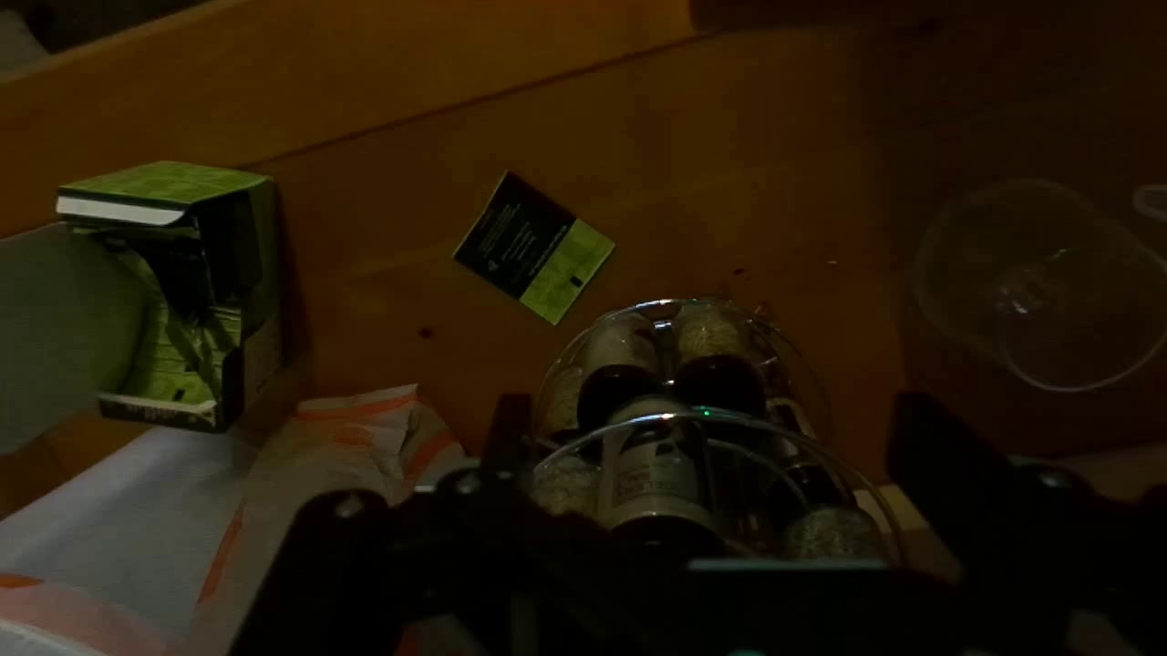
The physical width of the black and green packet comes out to 0.076 m.
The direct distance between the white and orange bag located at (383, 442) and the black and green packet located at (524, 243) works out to 0.150 m.
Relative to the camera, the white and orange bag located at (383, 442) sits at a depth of 0.412 m.
